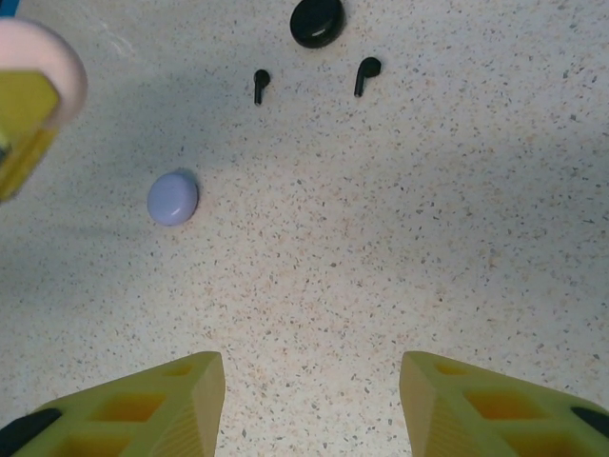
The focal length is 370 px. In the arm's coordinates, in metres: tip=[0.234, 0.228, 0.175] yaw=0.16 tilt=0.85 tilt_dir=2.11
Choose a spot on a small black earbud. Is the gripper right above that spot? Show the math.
Small black earbud: pixel (371, 66)
Spot straight below the gripper: (410, 358)
Gap right in the image: about -0.009 m
Gap up in the image: about 0.217 m
Image right, in the arm's axes = (cos(yaw), sin(yaw)) = (cos(0.16), sin(0.16)) = (0.987, 0.159)
Image up, in the arm's axes = (-sin(yaw), cos(yaw)) = (-0.159, 0.987)
Move = gap right * image right + gap up * image up = -0.009 * (0.987, 0.159) + 0.217 * (-0.159, 0.987) = (-0.043, 0.213) m
New position = tip + move = (0.234, 0.228) + (-0.043, 0.213) = (0.191, 0.441) m
Length of the move = sqrt((-0.043)^2 + 0.213^2) = 0.217 m
Lined up (within 0.02 m)? 0.217 >= 0.02, so no
